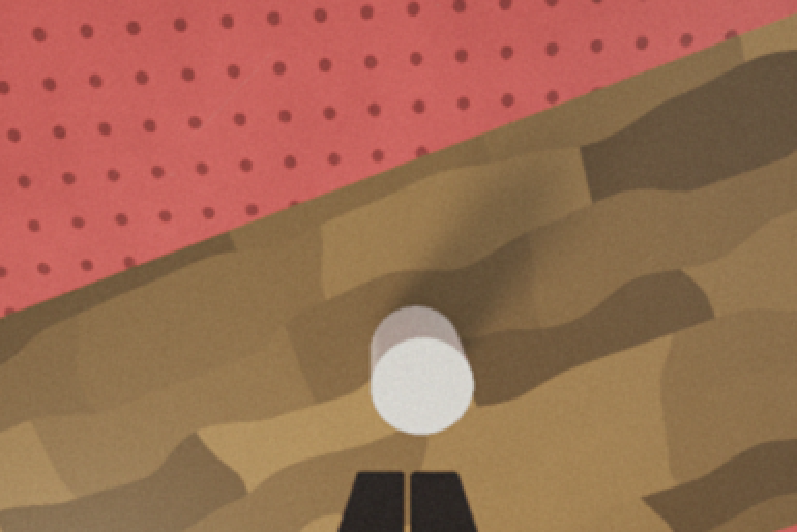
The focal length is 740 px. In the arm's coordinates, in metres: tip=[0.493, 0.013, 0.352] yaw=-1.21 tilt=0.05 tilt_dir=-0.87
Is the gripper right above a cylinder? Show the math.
Cylinder: pixel (419, 371)
Spot straight below the gripper: (384, 237)
Offset right in the image ≈ 0.016 m
Offset up in the image ≈ -0.057 m
Image right, in the arm's axes = (cos(yaw), sin(yaw)) = (cos(-1.21), sin(-1.21)) = (0.353, -0.936)
Image up, in the arm's axes = (-sin(yaw), cos(yaw)) = (0.936, 0.353)
Move = offset right × image right + offset up × image up = 0.016 × (0.353, -0.936) + (-0.057) × (0.936, 0.353) = (-0.048, -0.035) m
New position = tip + move = (0.493, 0.013) + (-0.048, -0.035) = (0.445, -0.022) m
Distance to move = √((-0.048)² + (-0.035)²) = 0.059 m
Lined up (within 0.02 m)? 0.059 ≥ 0.02, so no
